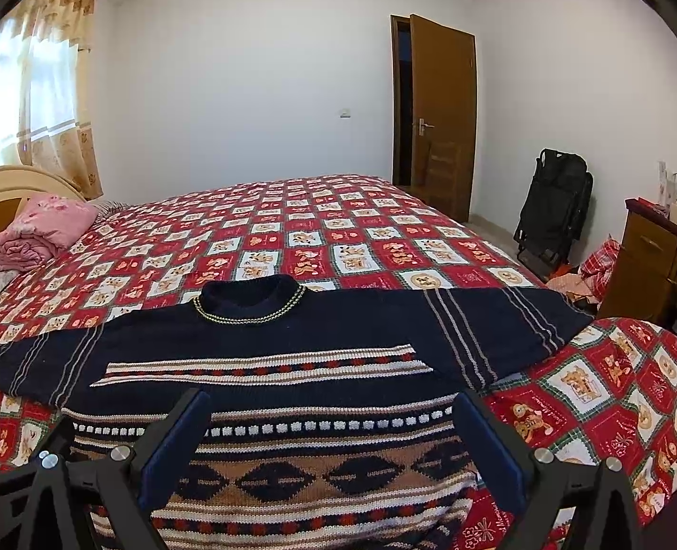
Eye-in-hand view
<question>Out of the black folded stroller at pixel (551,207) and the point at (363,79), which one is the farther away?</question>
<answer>The point at (363,79)</answer>
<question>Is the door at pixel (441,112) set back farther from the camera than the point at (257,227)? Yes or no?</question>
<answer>Yes</answer>
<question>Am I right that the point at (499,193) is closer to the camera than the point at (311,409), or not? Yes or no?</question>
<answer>No</answer>
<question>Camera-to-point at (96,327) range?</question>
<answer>Approx. 14.9 inches</answer>
